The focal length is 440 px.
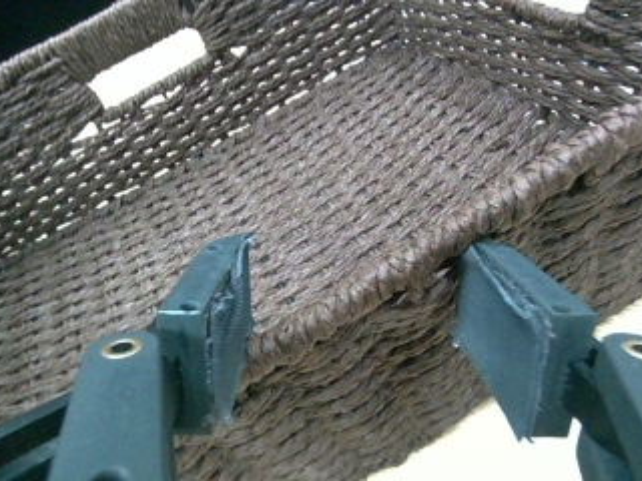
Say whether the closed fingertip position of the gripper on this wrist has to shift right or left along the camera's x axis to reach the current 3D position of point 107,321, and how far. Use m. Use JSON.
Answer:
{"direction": "left", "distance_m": 0.136}

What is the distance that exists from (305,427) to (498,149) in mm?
199

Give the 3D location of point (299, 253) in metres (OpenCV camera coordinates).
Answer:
(-0.012, 0.008, 0.253)

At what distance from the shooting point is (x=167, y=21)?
0.917 feet

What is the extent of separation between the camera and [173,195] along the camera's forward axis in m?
0.311

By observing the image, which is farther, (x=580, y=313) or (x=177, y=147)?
(x=177, y=147)

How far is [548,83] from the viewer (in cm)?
25.9

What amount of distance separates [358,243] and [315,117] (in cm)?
12.3

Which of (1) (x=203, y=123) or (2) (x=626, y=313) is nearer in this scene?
(2) (x=626, y=313)

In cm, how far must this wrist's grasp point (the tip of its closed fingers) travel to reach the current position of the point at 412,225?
13.9

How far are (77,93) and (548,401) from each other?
313mm

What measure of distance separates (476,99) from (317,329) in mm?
247

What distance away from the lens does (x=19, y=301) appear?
0.288 metres

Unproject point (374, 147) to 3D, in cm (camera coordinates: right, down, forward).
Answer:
(3.5, -6.2, 28.9)

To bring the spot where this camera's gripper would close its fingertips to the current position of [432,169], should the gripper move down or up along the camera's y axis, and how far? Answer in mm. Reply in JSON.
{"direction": "up", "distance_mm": 50}

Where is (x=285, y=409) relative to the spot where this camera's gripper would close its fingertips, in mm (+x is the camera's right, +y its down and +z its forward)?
(-18, 40, 7)

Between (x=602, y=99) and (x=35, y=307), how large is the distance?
0.361m

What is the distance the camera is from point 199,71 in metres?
0.307

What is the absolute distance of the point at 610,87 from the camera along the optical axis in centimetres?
22.7

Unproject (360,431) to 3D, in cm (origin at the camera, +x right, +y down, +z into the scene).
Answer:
(1.4, 6.7, 15.3)

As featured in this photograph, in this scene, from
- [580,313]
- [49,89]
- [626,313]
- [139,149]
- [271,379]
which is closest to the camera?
[580,313]

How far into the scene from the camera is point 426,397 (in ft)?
0.513

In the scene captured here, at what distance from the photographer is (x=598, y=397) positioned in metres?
0.064

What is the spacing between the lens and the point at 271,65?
1.058ft

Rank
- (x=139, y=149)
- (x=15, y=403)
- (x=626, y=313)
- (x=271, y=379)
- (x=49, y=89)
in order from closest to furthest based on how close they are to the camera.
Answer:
(x=271, y=379) → (x=626, y=313) → (x=15, y=403) → (x=49, y=89) → (x=139, y=149)

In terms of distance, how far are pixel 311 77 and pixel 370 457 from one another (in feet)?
0.897

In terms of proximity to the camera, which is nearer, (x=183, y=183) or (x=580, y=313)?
(x=580, y=313)
